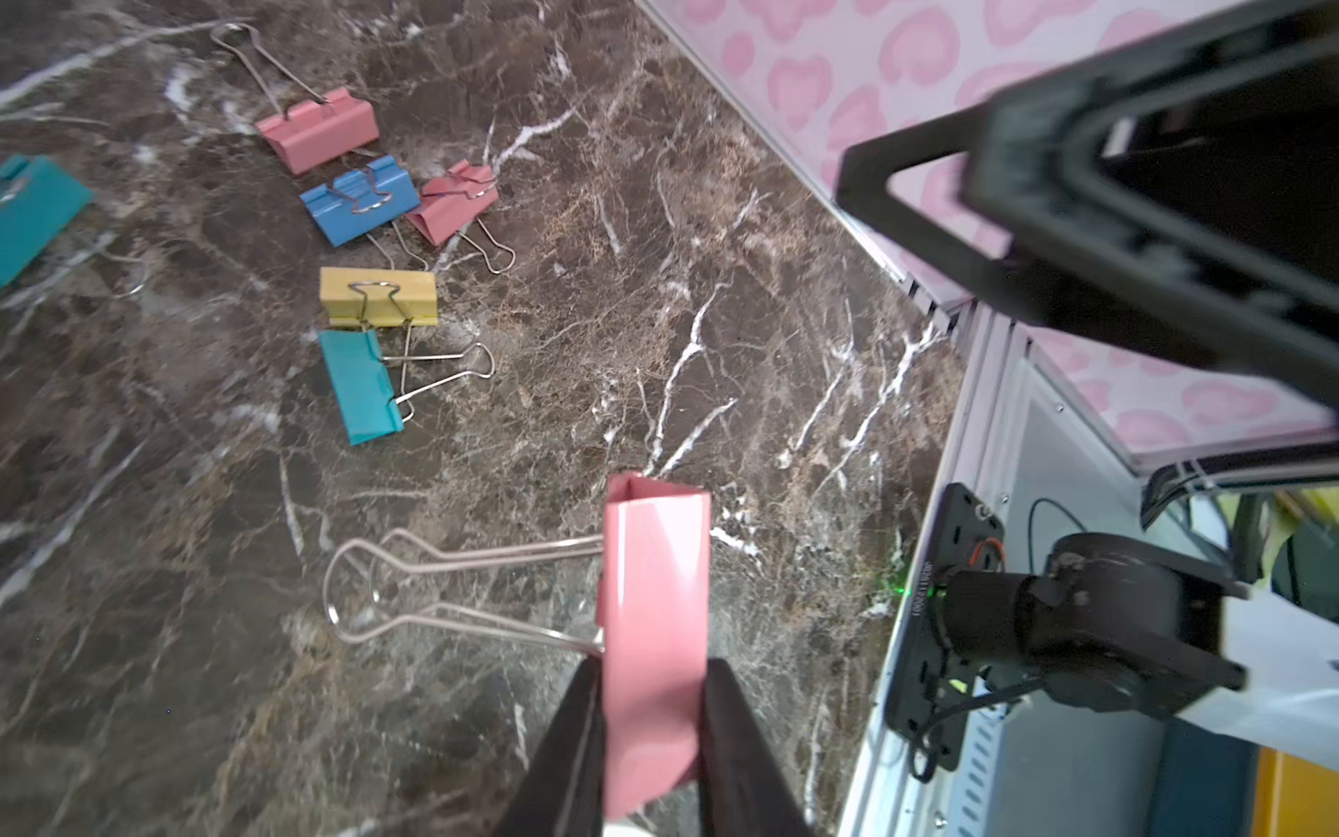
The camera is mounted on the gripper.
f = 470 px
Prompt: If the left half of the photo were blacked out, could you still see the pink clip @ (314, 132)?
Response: no

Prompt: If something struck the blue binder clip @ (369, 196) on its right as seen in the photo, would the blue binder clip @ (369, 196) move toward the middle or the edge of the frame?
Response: the edge

